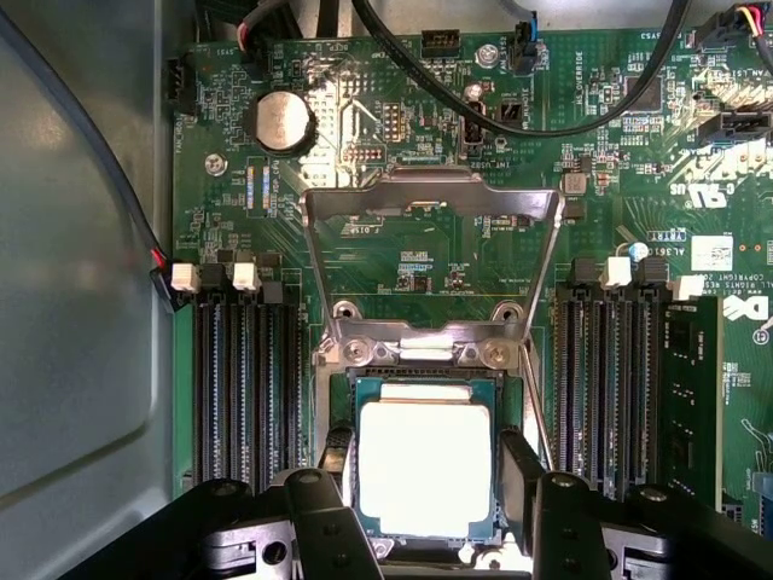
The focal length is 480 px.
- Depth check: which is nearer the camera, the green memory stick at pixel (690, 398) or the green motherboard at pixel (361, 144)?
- The green memory stick.
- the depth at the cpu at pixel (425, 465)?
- 15.2 centimeters.
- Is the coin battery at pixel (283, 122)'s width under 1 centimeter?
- No.
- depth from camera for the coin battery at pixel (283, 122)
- 16.3 centimeters.
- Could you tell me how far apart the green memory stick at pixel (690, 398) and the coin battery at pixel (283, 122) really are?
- 15.5 centimeters.
